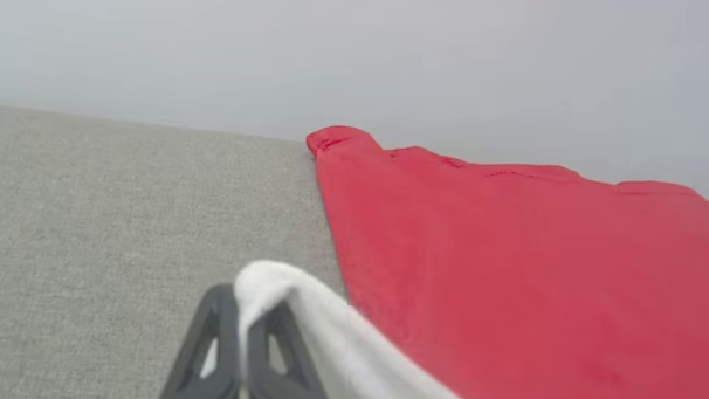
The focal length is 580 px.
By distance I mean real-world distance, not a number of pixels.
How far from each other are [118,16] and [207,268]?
0.397 m

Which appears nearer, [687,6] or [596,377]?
[596,377]

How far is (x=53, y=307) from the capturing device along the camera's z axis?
246 millimetres

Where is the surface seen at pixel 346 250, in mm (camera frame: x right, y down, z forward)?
(-5, 30, 331)

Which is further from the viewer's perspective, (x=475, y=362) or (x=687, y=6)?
(x=687, y=6)

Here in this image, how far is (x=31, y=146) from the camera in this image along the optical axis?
1.226 feet

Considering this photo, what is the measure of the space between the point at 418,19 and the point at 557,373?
434 millimetres

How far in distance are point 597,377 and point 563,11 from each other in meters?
0.458

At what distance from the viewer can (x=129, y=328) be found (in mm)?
248

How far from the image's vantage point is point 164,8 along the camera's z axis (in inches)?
22.88

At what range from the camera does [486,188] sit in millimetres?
457

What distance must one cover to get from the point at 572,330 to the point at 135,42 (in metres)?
0.501

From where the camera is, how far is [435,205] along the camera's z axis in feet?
1.337

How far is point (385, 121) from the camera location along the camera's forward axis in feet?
2.223

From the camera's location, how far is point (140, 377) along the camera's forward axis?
22.6 centimetres

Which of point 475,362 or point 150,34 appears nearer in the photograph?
point 475,362

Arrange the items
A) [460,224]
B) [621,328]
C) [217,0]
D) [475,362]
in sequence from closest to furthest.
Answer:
[475,362], [621,328], [460,224], [217,0]

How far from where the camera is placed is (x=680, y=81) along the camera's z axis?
2.309 ft

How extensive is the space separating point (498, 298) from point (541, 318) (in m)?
0.024

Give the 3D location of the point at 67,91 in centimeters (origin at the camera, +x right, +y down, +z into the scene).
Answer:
(-31.7, -12.1, 60.7)

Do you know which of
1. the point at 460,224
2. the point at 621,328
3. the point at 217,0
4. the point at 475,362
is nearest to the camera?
the point at 475,362

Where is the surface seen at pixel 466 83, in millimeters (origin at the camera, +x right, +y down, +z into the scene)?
(119, -126, 668)

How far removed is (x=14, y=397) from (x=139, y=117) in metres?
0.474
